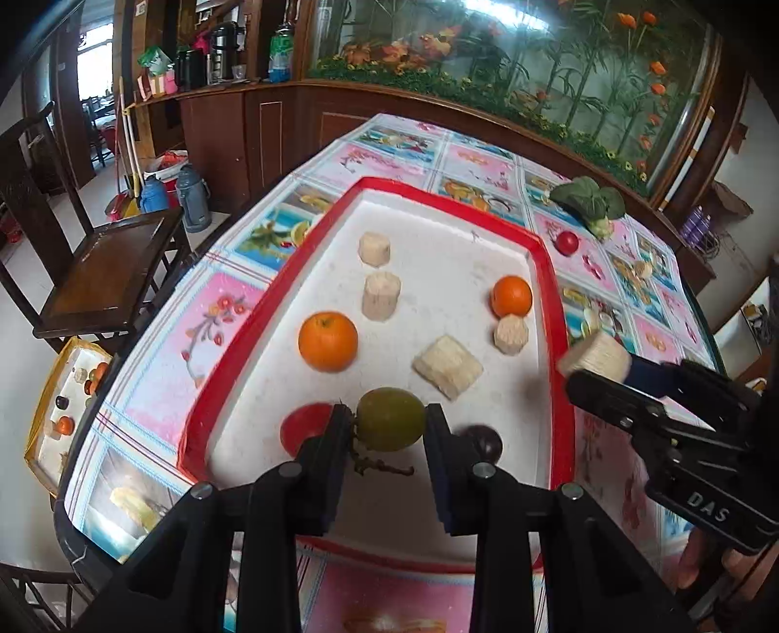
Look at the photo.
Input: For a two-finger grasp, how wide is the green round fruit seen at (390, 416)?
A. 4.8cm B. 17.2cm C. 2.5cm D. 9.1cm
Output: C
Input: distance from camera to the red fruit seen at (566, 242)?
A. 15.3cm B. 30.2cm
Output: B
Input: distance the green round fruit seen at (390, 416) and the red tomato seen at (309, 420)
A. 4.5cm B. 7.2cm
Output: A
